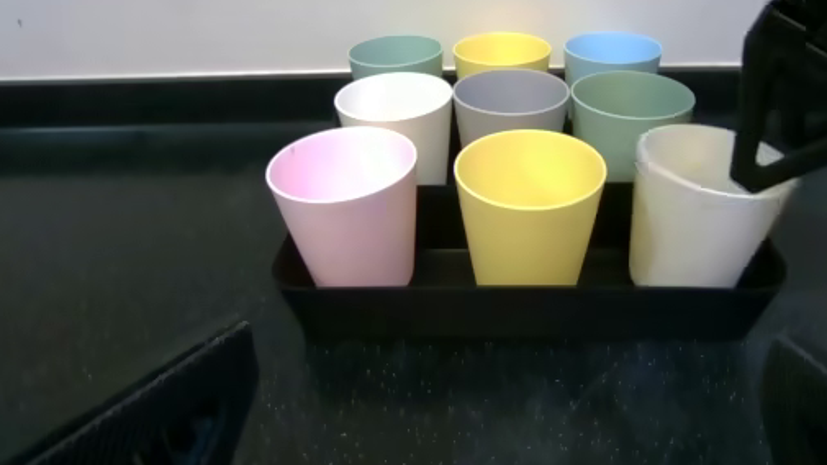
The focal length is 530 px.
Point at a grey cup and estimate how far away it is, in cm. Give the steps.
Position in the image: (511, 100)
Edge pixels: (456, 112), (569, 94)
Size in pixels = sqrt((569 - 456)**2 + (112 - 94)**2) = 114 px
Physical size ~ 7.6 cm
Distance from the camera = focal length * physical size / size in pixels = 530 * 7.6 / 114 = 35.3 cm
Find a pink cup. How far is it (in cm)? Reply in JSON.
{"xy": [347, 203], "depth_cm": 24.1}
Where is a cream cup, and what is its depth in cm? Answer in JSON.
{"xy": [700, 212], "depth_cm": 23.9}
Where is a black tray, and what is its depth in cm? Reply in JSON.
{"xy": [524, 306], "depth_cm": 26.5}
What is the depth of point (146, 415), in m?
0.068
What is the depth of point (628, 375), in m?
0.262
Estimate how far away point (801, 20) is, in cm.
18.7
